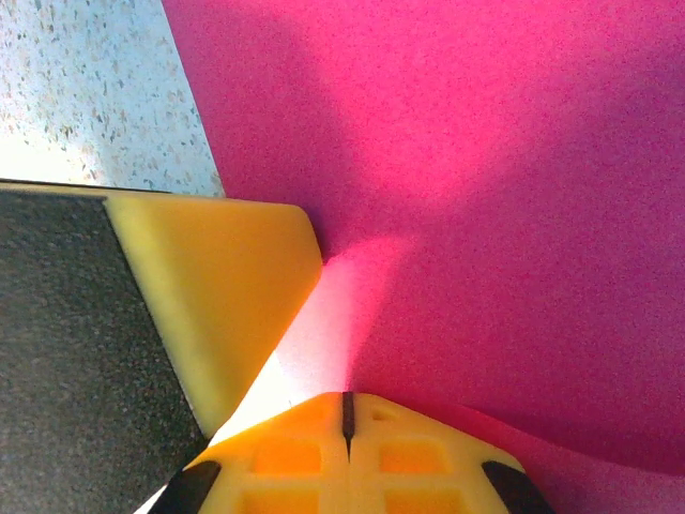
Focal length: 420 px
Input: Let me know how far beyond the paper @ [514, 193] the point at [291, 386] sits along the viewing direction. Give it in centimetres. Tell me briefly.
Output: The point at [291, 386] sits deeper in the scene than the paper @ [514, 193], by 4.5 cm.
